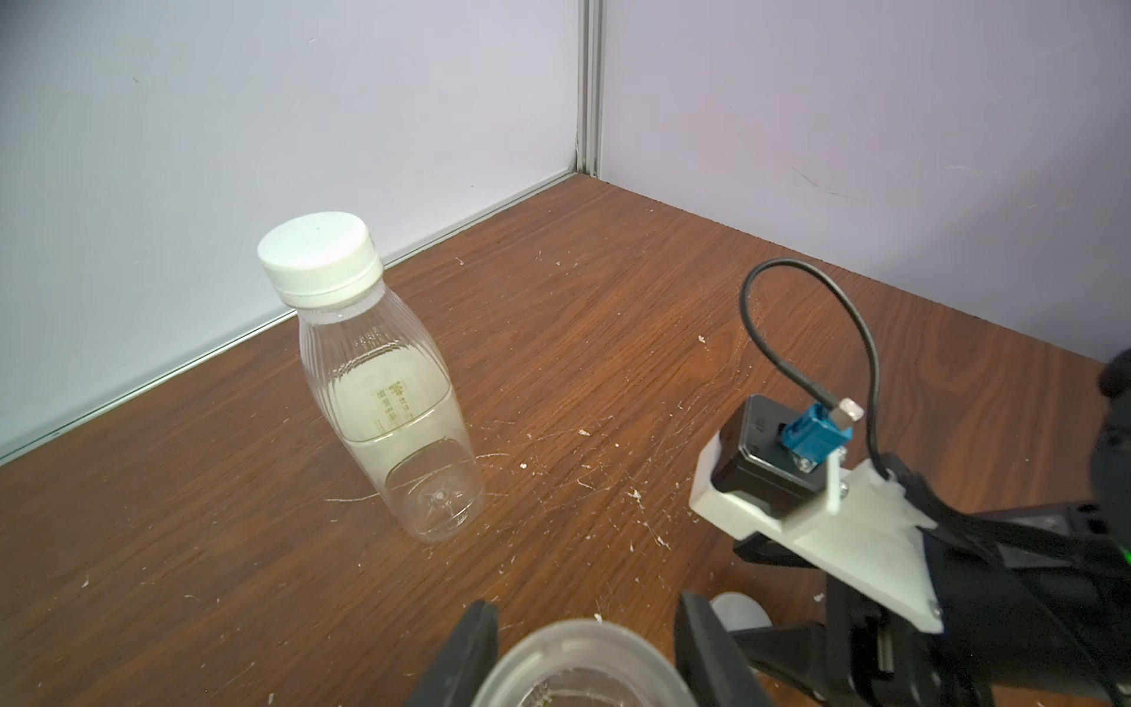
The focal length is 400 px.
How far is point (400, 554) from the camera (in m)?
0.275
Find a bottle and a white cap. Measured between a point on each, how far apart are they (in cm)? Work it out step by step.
Bottle: at (374, 369), depth ≈ 17.8 cm
White cap: at (320, 258), depth ≈ 14.3 cm
Offset across the image ≈ 3.7 cm
Depth offset = 17.8 - 14.3 = 3.5 cm
Straight-line distance = sqrt(offset across the image^2 + depth offset^2) = sqrt(3.7^2 + 3.5^2) = 5.1 cm
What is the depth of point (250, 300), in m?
0.433
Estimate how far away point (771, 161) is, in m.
0.518
